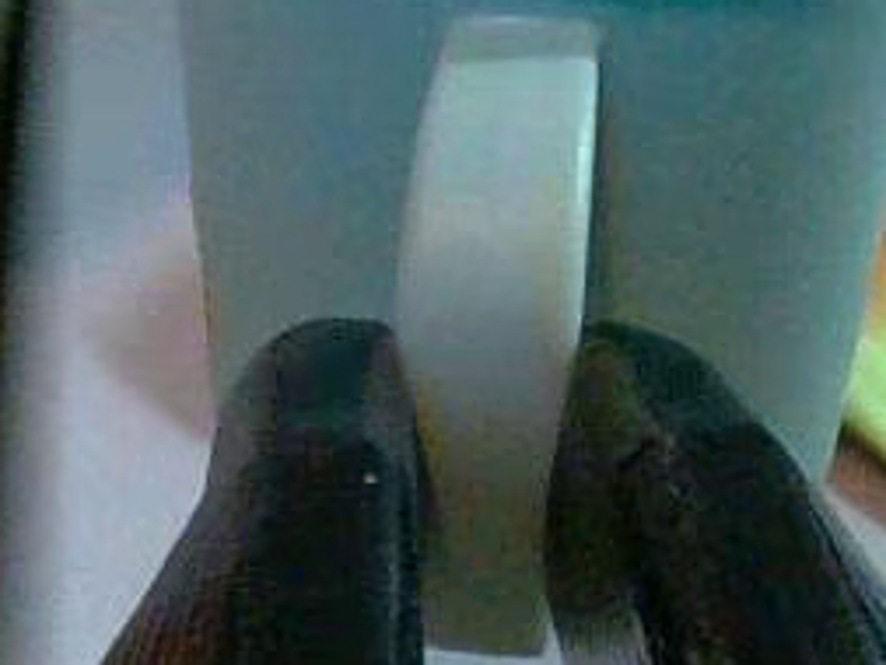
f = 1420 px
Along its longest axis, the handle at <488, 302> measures 1.9 in.
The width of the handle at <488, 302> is 0.4 in.
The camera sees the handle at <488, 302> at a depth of 3.6 in.
